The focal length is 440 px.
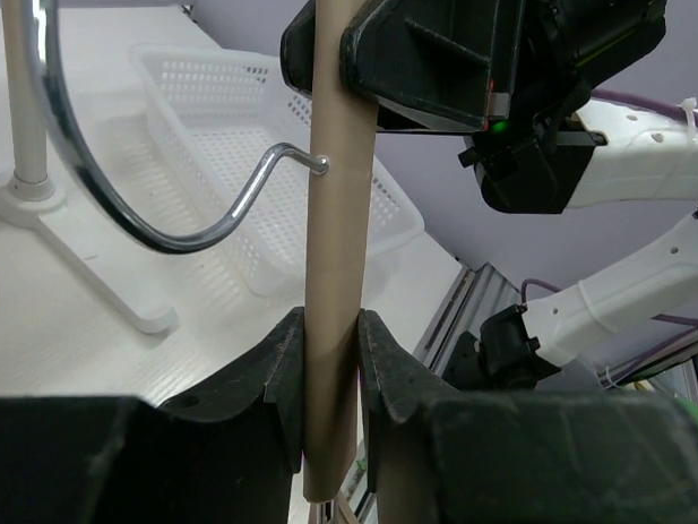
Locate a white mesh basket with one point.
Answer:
[249, 144]

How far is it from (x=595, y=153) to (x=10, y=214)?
1.593 feet

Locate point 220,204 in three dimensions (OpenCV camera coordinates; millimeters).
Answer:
(-134, -60, 460)

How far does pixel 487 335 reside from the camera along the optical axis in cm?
52.1

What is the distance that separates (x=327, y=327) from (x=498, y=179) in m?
0.19

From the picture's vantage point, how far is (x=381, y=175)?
0.62 m

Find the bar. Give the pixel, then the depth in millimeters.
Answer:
[332,216], 122 millimeters

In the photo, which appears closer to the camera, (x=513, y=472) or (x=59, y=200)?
(x=513, y=472)

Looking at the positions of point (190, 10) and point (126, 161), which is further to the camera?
point (190, 10)

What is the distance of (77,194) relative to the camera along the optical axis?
1.530 ft

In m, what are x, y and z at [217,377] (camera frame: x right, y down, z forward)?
(-0.027, 0.023, 0.089)

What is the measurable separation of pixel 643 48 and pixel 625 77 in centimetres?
42.5

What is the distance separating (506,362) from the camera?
483mm

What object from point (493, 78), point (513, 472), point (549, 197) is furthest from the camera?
point (549, 197)

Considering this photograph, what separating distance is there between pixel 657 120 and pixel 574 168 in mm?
78

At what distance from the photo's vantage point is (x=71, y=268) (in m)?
0.42

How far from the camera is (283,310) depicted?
0.52 metres

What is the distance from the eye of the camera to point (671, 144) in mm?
286

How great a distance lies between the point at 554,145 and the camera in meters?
0.27
